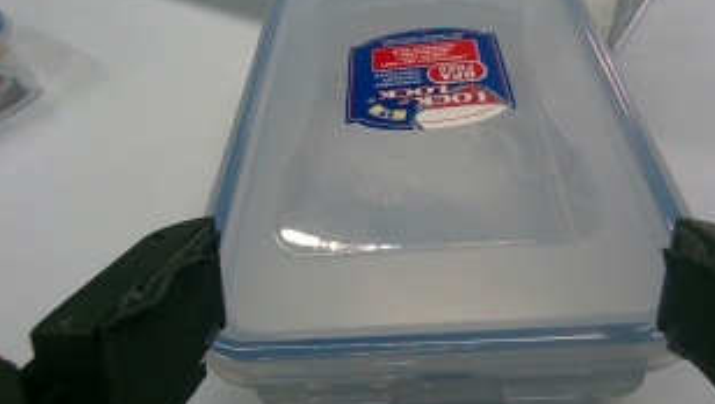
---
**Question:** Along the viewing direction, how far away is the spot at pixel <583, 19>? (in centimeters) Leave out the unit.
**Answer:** 18.1

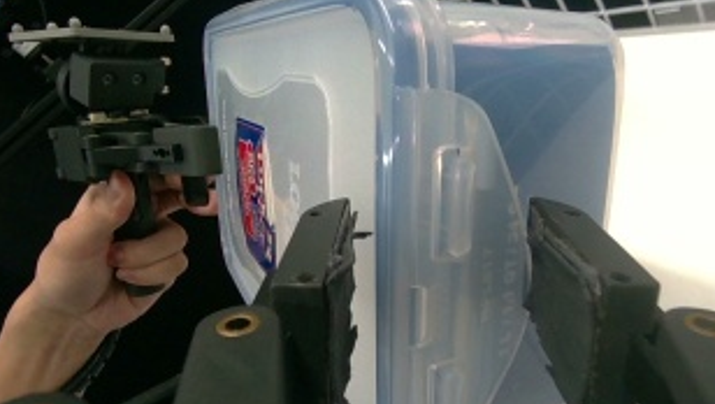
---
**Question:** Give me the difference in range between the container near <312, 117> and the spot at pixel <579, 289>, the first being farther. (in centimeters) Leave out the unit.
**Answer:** 8.5

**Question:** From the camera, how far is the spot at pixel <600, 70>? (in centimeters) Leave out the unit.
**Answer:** 11.1

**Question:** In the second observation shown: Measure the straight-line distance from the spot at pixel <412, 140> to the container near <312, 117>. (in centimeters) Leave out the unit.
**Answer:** 8.0

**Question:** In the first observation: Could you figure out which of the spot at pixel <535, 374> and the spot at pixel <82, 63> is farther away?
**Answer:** spot at pixel <82, 63>

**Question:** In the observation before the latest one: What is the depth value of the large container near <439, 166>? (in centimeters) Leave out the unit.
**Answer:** 14.5

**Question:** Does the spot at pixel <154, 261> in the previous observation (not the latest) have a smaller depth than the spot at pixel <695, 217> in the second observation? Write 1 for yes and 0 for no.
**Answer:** 1

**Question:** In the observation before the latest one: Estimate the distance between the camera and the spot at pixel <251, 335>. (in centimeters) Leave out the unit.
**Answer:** 12.0

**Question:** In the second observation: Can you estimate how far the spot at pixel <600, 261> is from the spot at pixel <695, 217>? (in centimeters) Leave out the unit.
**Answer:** 37.1

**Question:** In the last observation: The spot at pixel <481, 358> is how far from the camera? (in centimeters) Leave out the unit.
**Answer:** 10.4

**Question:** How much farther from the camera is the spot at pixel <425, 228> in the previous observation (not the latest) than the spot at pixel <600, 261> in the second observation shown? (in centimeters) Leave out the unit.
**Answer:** 5.9

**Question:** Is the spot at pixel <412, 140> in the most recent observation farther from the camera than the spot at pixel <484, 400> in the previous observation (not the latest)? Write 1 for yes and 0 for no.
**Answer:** 0

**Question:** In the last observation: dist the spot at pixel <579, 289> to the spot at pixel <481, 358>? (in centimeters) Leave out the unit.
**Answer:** 3.5

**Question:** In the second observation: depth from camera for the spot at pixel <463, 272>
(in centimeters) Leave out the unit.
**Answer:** 9.4

